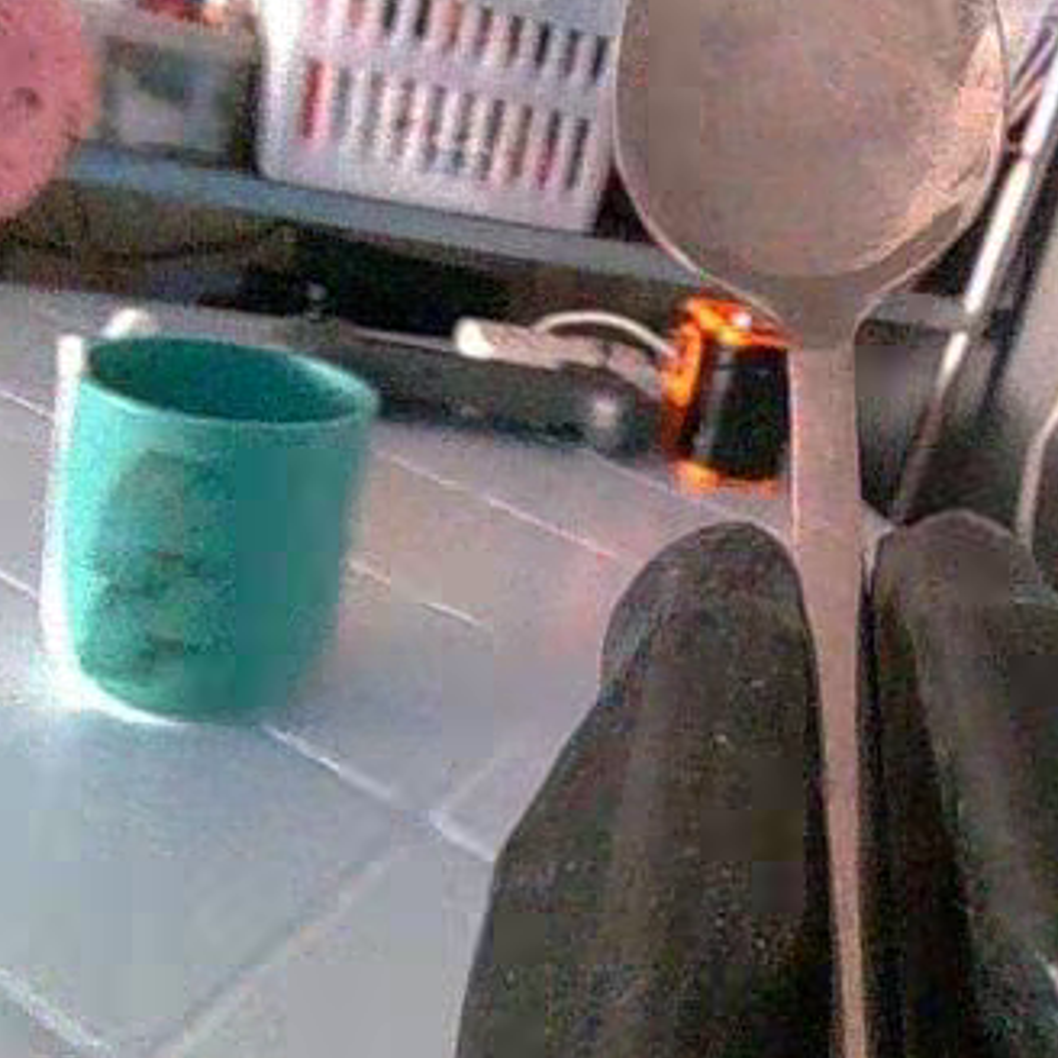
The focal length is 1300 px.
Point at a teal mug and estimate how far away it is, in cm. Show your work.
Location: (208, 459)
Edge pixels: (51, 511), (346, 548)
Apparent size = √((346 − 51)² + (548 − 511)²) = 297 px
Real size ≈ 7.6 cm
Distance from the camera = focal length × real size / apparent size = 1300 × 7.6 / 297 = 33.3 cm
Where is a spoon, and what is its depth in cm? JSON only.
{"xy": [811, 82], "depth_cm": 12.6}
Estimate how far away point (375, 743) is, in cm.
37.8
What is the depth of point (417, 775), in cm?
36.7
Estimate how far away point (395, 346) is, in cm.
66.7
